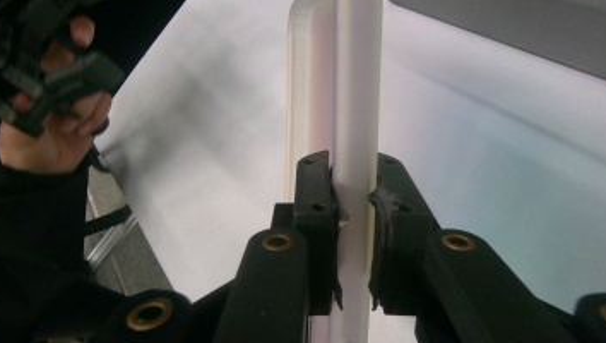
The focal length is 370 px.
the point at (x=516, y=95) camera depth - 0.226 metres
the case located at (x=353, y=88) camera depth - 0.083 metres
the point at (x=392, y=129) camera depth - 0.263 metres
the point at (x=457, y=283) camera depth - 0.060 metres
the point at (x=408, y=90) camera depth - 0.266 metres
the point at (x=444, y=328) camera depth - 0.067 metres
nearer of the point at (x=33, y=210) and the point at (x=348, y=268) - the point at (x=348, y=268)
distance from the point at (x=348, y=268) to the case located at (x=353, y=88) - 0.043 metres
